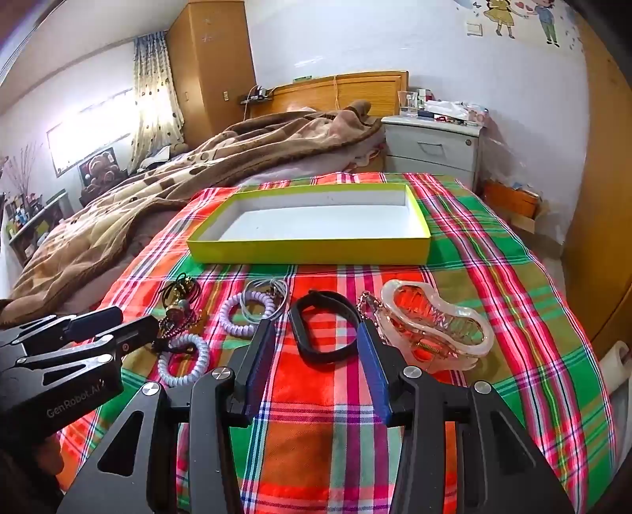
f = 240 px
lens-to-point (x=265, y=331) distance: 10.8 centimeters.
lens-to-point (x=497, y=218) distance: 29.0 centimeters.
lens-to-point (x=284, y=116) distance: 130.7 centimeters.
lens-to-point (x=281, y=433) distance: 12.5 centimeters.
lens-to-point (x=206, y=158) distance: 104.1 centimeters.
